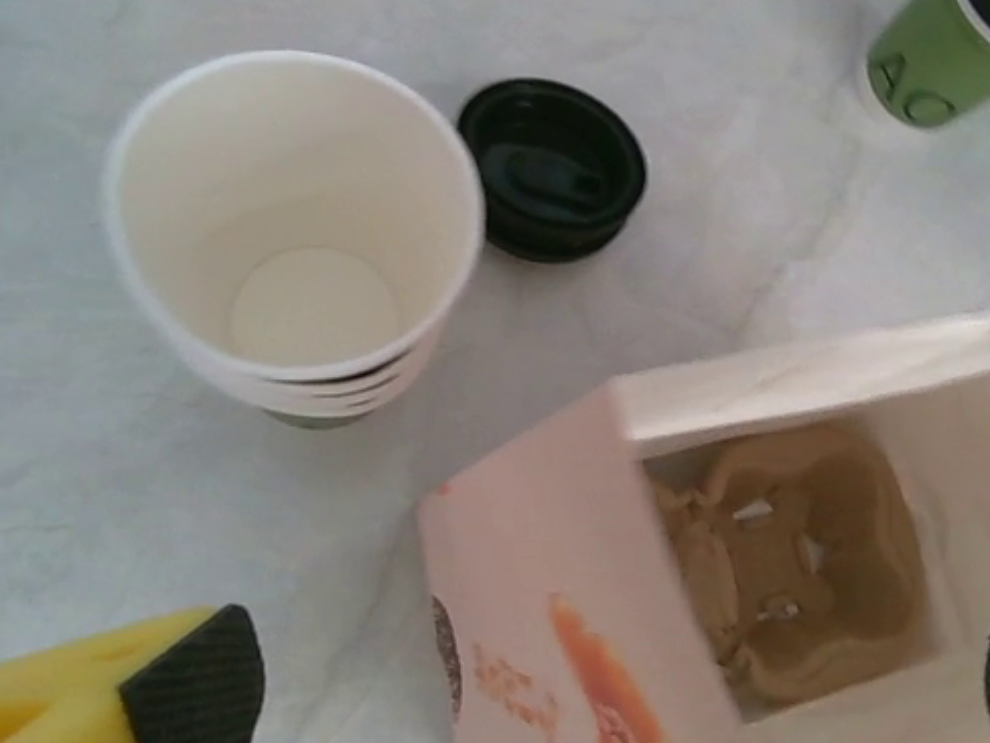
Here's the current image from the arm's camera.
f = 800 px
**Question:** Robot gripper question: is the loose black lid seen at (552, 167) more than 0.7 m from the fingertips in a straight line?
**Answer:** no

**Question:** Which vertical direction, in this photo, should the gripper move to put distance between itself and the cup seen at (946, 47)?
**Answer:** down

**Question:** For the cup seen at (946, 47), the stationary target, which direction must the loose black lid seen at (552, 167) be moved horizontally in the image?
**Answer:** right

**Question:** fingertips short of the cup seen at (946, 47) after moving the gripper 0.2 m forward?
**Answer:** yes

